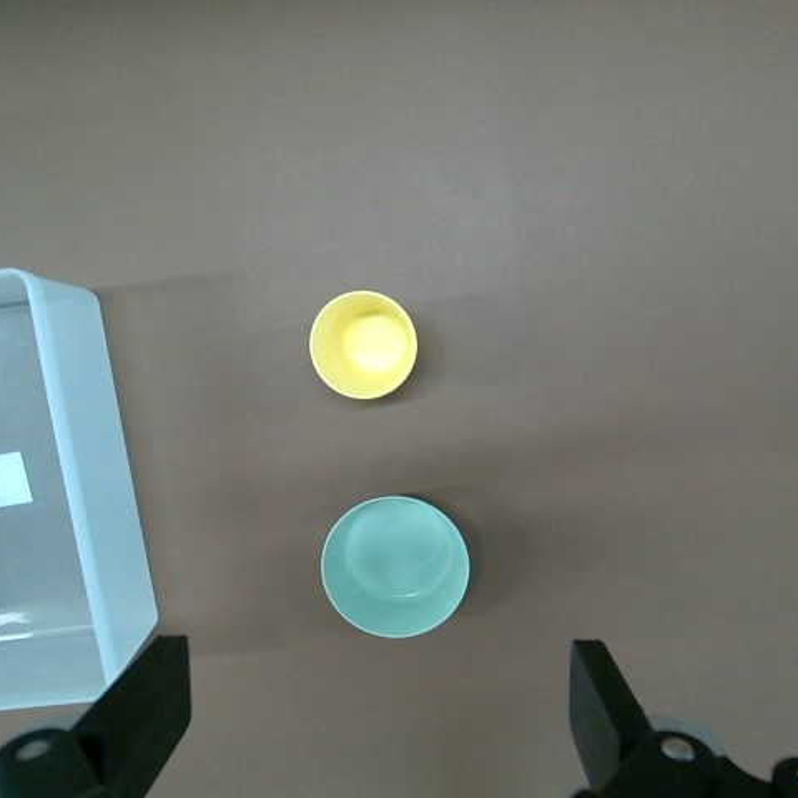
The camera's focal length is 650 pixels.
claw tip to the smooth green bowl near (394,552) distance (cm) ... 41
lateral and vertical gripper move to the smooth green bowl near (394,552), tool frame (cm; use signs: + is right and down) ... [-2, 10]
